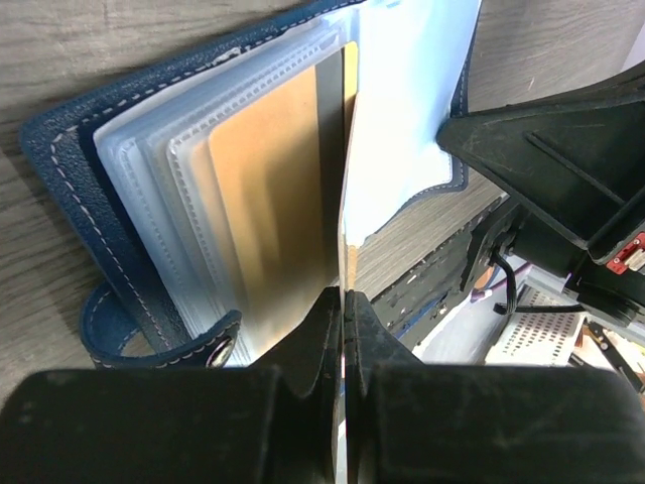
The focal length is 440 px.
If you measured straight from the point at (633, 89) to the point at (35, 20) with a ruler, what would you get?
18.5 centimetres
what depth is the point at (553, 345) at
70.3 centimetres
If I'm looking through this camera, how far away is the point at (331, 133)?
12.3 centimetres
